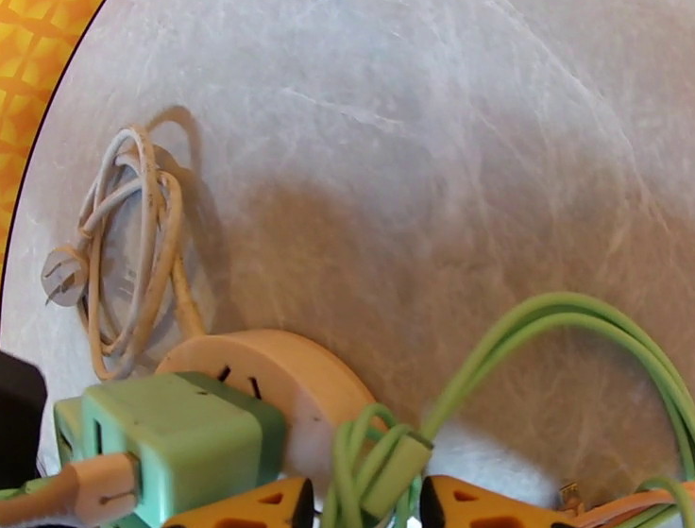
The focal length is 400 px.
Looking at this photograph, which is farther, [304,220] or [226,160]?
[226,160]

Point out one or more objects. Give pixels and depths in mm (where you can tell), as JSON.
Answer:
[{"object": "green plug", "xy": [178, 434], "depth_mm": 79}, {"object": "round white socket", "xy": [293, 378], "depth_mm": 102}, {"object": "green cable", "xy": [391, 464]}, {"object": "white connector", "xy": [79, 496], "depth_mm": 64}]

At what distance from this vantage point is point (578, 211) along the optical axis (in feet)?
0.33

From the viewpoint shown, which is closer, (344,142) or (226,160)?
(344,142)

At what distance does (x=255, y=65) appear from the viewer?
0.528ft

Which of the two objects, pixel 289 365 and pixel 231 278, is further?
pixel 231 278

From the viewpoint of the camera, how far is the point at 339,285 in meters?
0.13

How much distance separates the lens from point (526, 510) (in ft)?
0.21

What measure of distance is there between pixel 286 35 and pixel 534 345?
0.520 feet

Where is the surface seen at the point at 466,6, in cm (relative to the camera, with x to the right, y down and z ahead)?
(4.3, -9.7, 11.9)

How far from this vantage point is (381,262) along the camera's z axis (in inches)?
5.00

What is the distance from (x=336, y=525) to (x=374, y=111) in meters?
0.13

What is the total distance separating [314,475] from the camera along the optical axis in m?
0.10

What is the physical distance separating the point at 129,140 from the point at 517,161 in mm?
199

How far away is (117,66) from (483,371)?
0.31 meters

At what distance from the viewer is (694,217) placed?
82 millimetres

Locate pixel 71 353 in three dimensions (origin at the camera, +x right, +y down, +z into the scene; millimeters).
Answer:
(-202, 62, 228)

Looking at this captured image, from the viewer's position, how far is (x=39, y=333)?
0.27m
